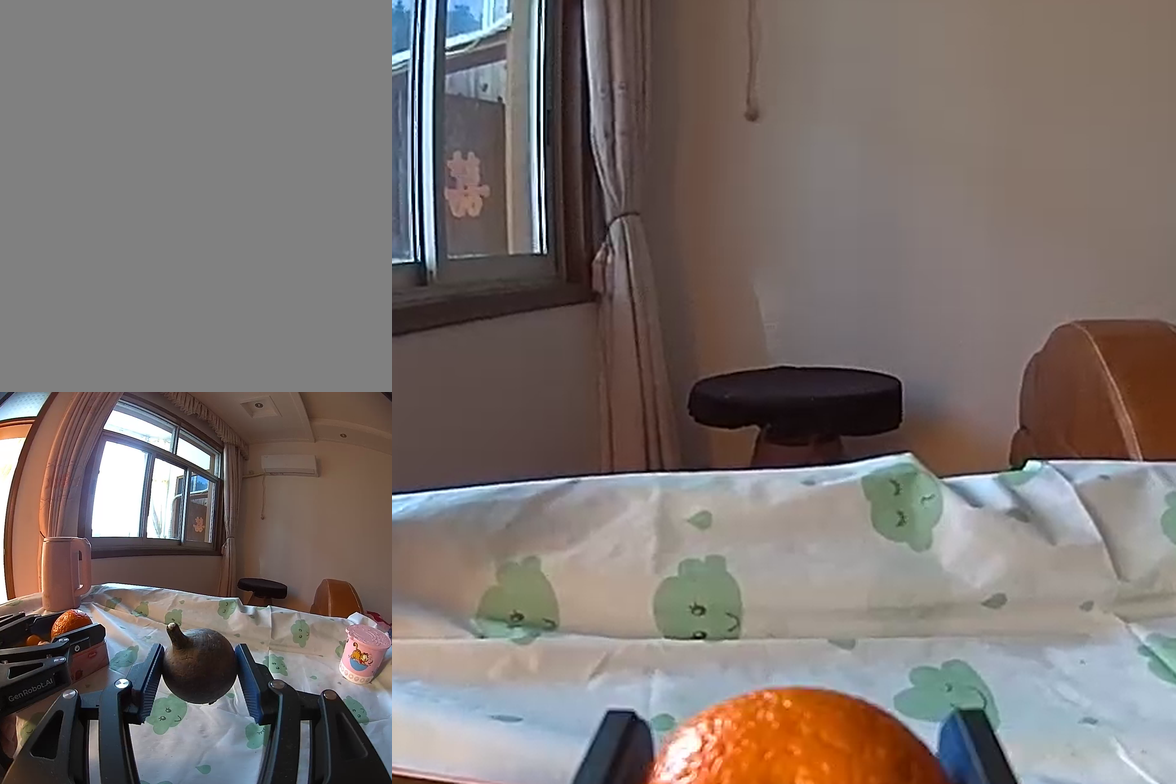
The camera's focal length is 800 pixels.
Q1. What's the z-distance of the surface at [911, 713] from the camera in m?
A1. 0.31 m.

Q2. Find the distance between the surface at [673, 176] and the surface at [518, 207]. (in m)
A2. 0.60 m.

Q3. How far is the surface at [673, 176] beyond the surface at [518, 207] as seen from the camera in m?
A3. 0.41 m.

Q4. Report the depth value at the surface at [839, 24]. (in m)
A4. 2.43 m.

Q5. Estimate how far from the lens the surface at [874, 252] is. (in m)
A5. 2.53 m.

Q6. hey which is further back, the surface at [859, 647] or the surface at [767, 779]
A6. The surface at [859, 647].

